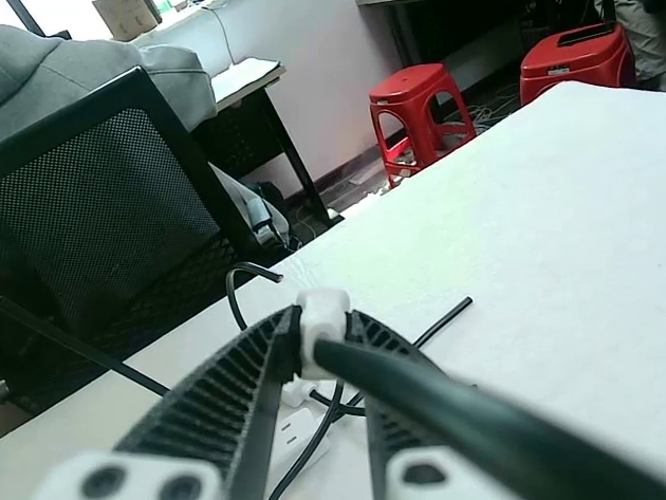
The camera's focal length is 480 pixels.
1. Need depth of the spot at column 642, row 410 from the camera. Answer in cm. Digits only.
24.8
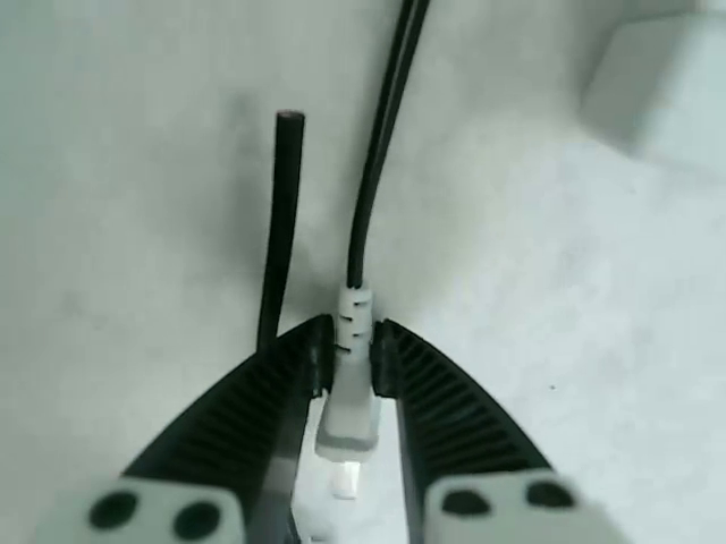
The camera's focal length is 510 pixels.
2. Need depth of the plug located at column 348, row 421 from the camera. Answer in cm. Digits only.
13.3
